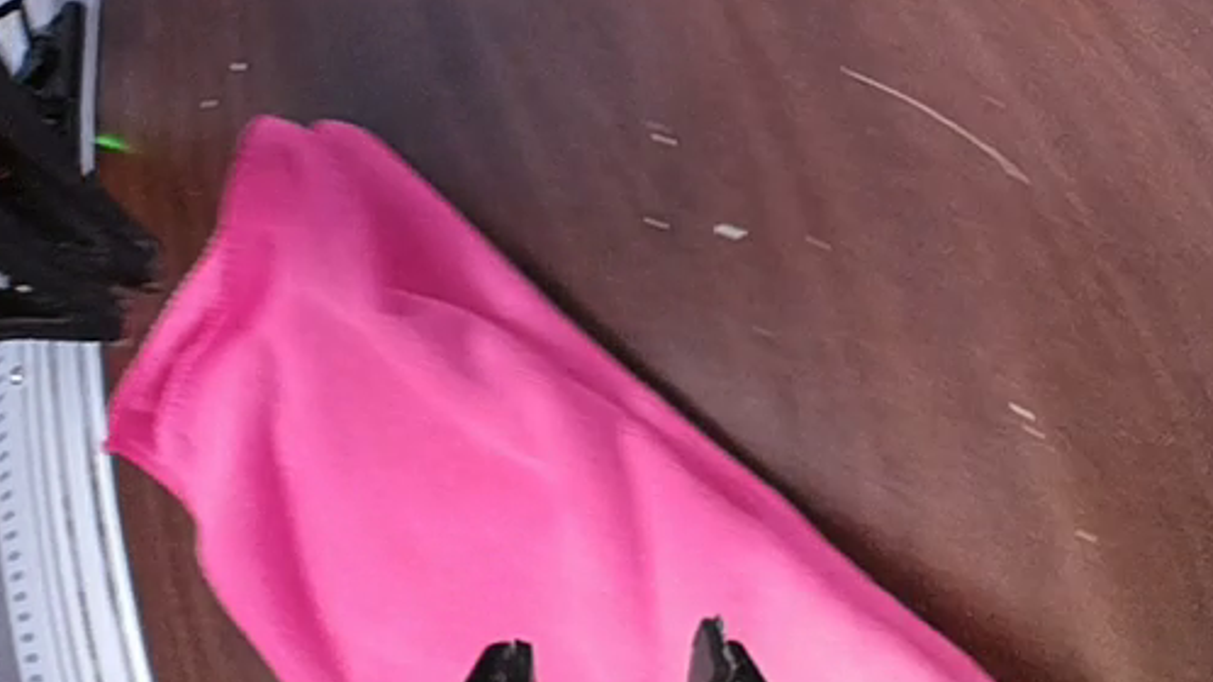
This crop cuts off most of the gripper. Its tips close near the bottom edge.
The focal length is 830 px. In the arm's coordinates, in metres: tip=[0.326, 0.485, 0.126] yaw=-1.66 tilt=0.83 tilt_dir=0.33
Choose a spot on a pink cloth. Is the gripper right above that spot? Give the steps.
Pink cloth: pixel (422, 478)
Where the gripper would land: (783, 592)
Offset right in the image ≈ -0.104 m
Offset up in the image ≈ 0.030 m
Image right, in the arm's axes = (cos(yaw), sin(yaw)) = (cos(-1.66), sin(-1.66)) = (-0.089, -0.996)
Image up, in the arm's axes = (-sin(yaw), cos(yaw)) = (0.996, -0.089)
Move = offset right · image right + offset up · image up = -0.104 · (-0.089, -0.996) + 0.030 · (0.996, -0.089) = (0.039, 0.101) m
Goal = tip + move = (0.326, 0.485) + (0.039, 0.101) = (0.365, 0.586) m
Distance to move = √(0.039² + 0.101²) = 0.108 m
Lined up (within 0.02 m)? 0.108 ≥ 0.02, so no
